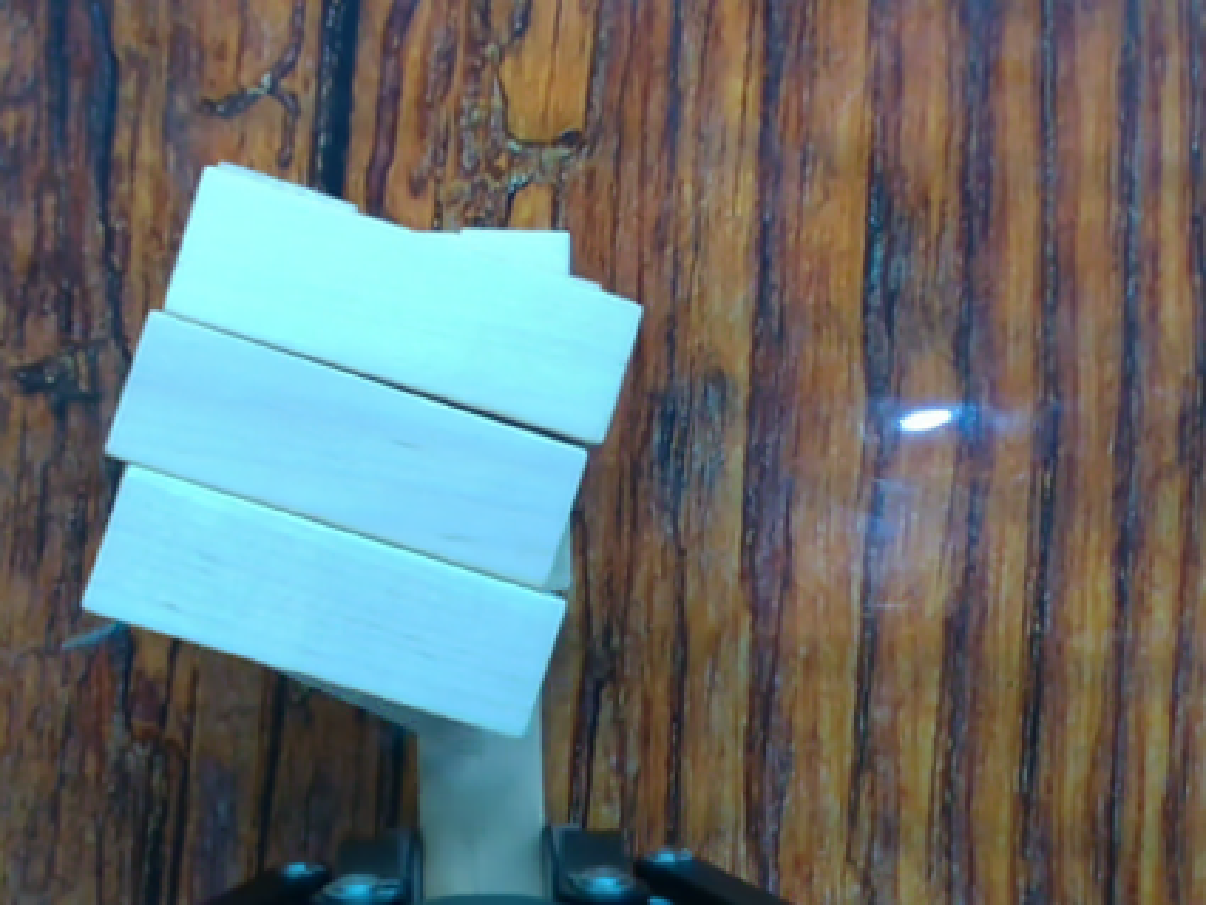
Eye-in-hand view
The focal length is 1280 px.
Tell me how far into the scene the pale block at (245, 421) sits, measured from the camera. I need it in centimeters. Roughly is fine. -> Around 21 centimeters.
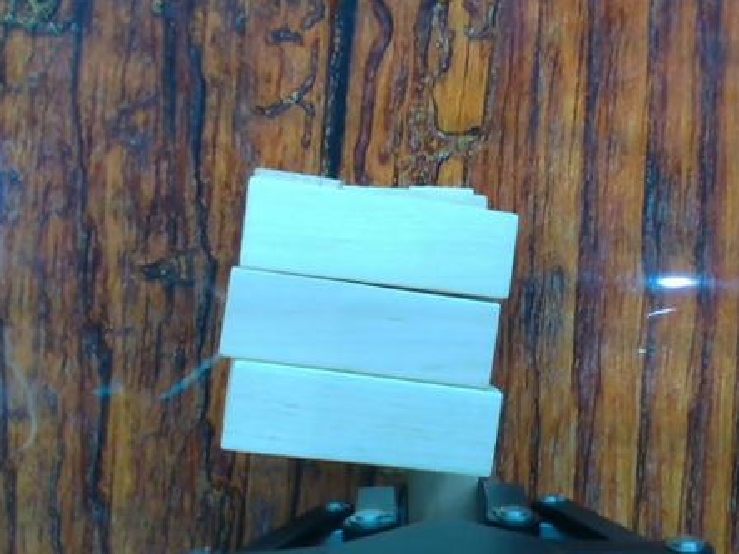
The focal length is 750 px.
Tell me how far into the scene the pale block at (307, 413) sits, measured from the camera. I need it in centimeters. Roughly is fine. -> Around 21 centimeters.
